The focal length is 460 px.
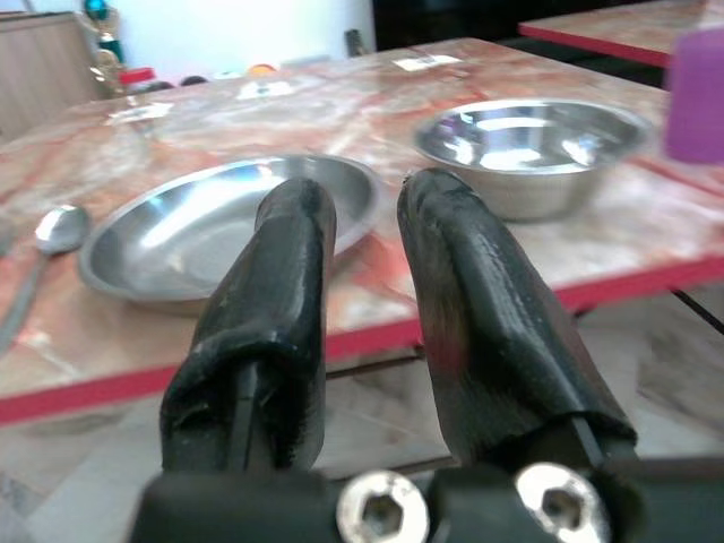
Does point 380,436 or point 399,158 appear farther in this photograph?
point 380,436

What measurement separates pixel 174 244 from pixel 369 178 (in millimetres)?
138

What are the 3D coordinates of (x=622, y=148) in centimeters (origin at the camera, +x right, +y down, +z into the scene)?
(17.4, -7.7, 29.4)

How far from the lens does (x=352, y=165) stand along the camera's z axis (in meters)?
0.315

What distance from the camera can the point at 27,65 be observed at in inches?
37.65

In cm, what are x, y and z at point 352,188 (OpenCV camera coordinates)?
(-0.5, -5.3, 30.8)

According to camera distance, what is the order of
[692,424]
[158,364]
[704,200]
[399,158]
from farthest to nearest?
[692,424] > [399,158] > [704,200] > [158,364]

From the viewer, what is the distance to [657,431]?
3.212 feet

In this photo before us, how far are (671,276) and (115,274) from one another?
315mm

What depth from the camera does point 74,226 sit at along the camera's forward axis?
34.4cm

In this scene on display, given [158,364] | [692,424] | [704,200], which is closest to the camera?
[158,364]

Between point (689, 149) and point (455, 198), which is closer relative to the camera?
point (455, 198)

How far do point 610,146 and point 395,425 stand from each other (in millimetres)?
902

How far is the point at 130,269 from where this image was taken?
0.913 feet

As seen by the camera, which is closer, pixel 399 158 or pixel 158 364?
pixel 158 364

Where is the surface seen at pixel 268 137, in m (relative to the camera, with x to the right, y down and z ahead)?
(-0.112, -0.157, 0.551)

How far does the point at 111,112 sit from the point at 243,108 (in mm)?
324

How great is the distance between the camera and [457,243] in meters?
0.069

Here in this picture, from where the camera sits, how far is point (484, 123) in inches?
12.87

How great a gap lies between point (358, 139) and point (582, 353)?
439mm

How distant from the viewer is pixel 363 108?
2.024 ft

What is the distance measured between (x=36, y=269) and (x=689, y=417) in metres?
1.238

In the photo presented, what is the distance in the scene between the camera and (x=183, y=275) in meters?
0.272
